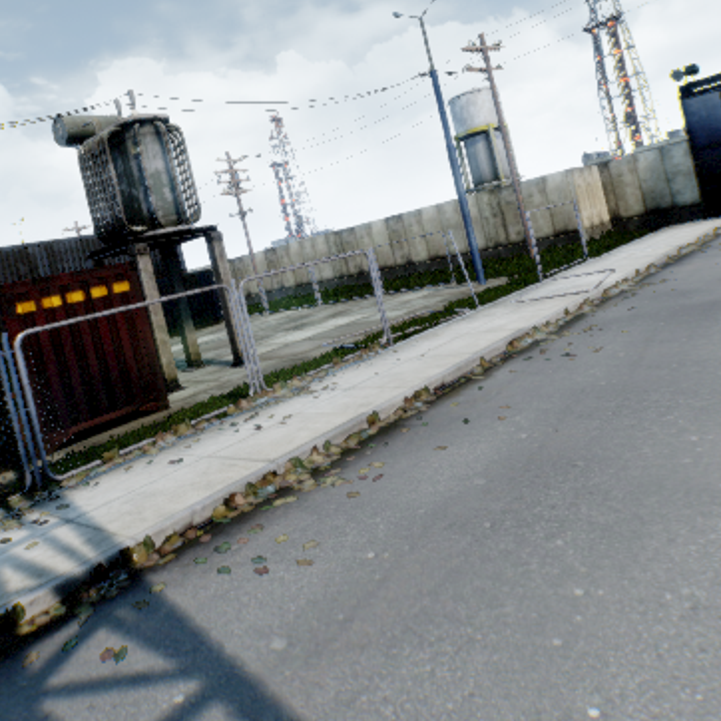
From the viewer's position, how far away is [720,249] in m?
18.8

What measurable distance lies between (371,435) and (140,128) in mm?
10163

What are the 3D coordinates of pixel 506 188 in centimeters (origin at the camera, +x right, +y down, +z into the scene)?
(720, -866, 3086)

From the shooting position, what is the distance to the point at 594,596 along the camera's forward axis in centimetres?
431

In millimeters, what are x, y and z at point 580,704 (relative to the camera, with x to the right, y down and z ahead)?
(1076, 1651, 3509)

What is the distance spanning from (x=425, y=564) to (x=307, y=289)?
37333 millimetres

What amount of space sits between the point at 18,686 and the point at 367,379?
7.19m

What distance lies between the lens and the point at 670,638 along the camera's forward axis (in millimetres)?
3810

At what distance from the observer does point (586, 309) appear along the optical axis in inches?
558

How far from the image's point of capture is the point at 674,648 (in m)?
3.73

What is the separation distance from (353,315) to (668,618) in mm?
18647

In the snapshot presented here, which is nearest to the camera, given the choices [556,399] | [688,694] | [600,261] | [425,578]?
[688,694]

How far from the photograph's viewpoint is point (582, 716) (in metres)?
3.43

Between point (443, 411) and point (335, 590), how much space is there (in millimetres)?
4291

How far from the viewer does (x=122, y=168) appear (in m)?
14.9

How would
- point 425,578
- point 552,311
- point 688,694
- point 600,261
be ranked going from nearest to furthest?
point 688,694 < point 425,578 < point 552,311 < point 600,261

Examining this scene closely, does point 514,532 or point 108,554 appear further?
point 108,554

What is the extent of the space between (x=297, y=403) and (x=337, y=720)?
277 inches

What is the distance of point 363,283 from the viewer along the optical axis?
125 ft

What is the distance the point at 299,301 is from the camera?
115 feet

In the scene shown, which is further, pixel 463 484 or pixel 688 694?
pixel 463 484

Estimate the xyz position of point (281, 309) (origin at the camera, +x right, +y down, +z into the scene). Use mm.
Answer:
(-3912, -2667, 31114)

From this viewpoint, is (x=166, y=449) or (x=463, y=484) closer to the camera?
(x=463, y=484)
